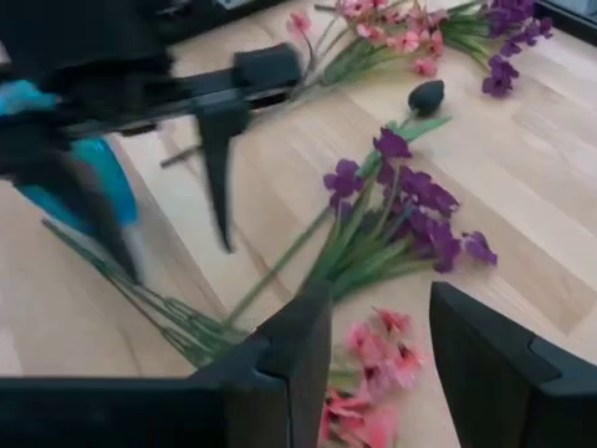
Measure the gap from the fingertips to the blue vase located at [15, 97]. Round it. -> ~24 centimeters
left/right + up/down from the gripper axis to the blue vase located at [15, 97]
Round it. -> left by 19 centimeters, then up by 4 centimeters
